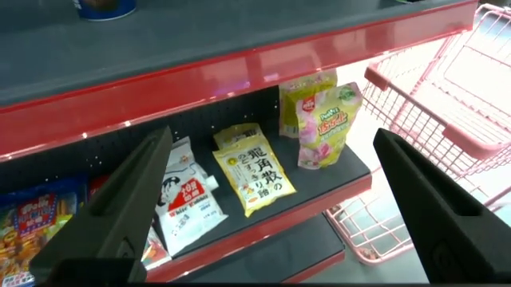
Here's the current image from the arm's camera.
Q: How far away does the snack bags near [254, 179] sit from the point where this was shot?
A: Maybe 61.2cm.
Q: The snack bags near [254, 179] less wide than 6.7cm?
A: No
